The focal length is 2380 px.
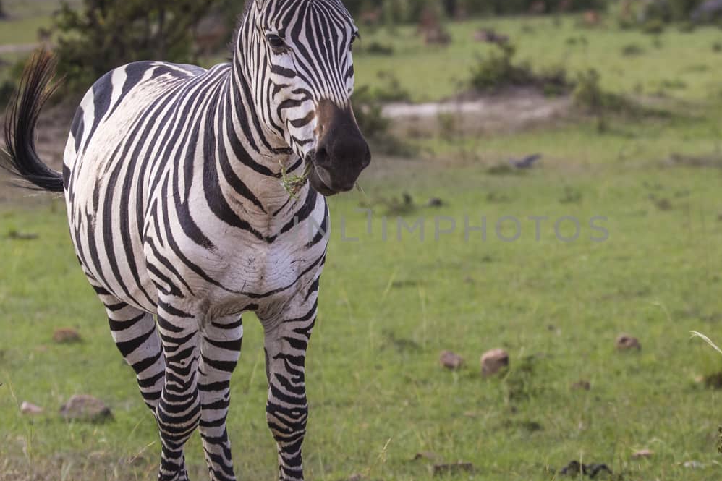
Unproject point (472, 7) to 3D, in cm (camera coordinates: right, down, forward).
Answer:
(306, -641, 6546)

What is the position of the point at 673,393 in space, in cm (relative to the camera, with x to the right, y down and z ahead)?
(178, 87, 1350)

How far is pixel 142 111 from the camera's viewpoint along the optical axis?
933cm

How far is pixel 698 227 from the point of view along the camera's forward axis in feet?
69.3

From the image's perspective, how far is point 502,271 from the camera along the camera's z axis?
19037 mm

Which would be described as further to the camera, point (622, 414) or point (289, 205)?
point (622, 414)

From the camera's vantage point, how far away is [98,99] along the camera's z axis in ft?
34.2

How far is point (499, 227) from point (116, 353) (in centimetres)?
709

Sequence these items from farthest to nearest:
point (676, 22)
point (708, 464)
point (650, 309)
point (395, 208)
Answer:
point (676, 22)
point (395, 208)
point (650, 309)
point (708, 464)

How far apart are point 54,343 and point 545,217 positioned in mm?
7720

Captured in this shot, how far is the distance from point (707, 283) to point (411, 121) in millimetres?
14195

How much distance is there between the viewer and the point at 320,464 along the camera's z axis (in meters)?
11.3

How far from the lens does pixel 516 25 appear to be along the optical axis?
58.3 m

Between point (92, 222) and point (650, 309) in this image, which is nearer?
point (92, 222)

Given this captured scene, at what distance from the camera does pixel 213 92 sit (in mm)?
8198

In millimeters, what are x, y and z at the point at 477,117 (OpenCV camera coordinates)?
(1582, -1666, 32205)

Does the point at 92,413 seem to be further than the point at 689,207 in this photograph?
No

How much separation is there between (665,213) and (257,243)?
15204 millimetres

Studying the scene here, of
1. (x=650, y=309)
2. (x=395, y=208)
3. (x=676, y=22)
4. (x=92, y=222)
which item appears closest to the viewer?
(x=92, y=222)

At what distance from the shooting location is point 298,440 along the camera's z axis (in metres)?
8.52

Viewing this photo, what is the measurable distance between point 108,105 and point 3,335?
19.4 feet

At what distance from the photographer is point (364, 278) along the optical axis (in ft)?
60.8

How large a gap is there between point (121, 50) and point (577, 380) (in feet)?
51.6
